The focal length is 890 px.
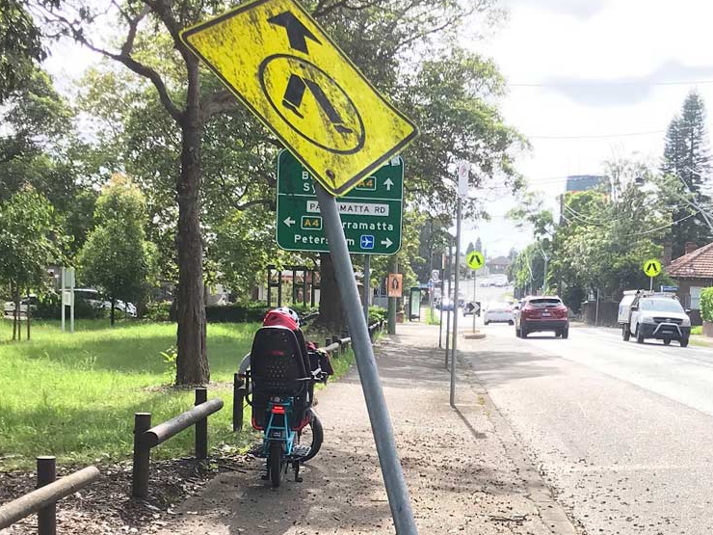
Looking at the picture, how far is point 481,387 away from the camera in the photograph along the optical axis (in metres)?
16.3

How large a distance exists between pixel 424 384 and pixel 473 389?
107 cm

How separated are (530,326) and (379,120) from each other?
33.9 meters

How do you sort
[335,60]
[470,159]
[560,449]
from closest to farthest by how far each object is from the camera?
[335,60] → [560,449] → [470,159]

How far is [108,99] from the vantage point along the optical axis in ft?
124

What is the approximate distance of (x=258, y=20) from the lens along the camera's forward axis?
2.85 meters

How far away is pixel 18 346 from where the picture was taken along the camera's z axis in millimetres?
21263

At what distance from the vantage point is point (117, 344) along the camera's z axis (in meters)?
22.7

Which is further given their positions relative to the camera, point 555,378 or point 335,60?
point 555,378

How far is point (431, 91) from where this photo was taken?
2465 centimetres

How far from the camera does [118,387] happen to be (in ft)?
43.8

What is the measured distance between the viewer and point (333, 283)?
93.4ft

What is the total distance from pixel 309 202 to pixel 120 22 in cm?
1121

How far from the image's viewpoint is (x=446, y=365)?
20611 millimetres

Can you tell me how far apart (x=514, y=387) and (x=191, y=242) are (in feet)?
21.9

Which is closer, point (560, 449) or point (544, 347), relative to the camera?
point (560, 449)

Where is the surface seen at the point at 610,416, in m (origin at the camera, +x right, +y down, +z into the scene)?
(3.40, 2.00, 11.65)

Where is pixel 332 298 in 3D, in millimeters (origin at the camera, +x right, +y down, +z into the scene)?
(-727, 978, 28355)

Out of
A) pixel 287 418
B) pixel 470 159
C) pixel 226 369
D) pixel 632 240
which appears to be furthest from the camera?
pixel 632 240

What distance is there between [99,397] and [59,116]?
32.6 meters

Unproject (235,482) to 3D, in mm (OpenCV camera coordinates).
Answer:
(-955, 1709, 7167)

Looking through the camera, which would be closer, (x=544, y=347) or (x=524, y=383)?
(x=524, y=383)

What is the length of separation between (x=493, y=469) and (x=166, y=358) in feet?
32.5
